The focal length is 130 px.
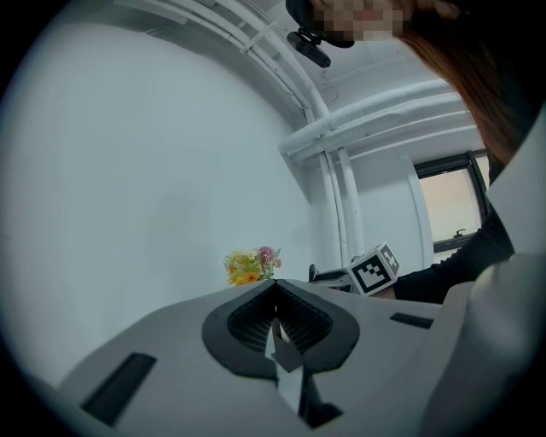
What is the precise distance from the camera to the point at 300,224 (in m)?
1.19

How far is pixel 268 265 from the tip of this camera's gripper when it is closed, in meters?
0.39

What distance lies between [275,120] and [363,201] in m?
1.22

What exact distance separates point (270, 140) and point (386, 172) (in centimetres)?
113.0

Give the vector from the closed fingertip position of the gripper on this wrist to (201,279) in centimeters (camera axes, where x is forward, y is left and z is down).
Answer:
(38.1, 32.3, 21.8)

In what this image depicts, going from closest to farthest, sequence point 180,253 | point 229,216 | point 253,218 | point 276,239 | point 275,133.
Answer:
1. point 180,253
2. point 229,216
3. point 253,218
4. point 276,239
5. point 275,133

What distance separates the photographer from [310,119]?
1188 millimetres

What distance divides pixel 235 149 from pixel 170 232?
606 mm

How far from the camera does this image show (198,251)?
1.661ft

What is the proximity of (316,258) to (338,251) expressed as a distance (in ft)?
1.27

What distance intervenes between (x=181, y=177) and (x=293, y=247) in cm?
90.6

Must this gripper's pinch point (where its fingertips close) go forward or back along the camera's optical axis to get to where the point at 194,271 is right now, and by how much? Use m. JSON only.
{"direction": "forward", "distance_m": 0.365}

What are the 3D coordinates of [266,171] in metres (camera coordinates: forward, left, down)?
(0.943, 0.052, -0.358)

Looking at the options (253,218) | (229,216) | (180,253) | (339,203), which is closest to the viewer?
(180,253)

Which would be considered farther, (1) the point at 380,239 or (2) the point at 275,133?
(2) the point at 275,133

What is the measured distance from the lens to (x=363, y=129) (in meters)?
0.81

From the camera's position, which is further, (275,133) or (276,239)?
(275,133)

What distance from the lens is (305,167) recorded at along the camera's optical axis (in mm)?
1477

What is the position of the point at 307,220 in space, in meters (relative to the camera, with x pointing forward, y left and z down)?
(1.313, -0.355, 0.027)

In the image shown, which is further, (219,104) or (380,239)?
(380,239)

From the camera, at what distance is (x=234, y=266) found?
0.41m

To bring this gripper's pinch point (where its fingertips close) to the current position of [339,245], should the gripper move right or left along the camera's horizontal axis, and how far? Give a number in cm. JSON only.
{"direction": "right", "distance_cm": 52.9}

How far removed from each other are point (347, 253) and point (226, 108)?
1436 millimetres

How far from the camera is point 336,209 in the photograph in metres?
1.03

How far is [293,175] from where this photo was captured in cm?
125.9

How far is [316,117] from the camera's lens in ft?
3.91

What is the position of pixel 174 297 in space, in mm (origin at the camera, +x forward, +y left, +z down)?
(388, 395, 317)
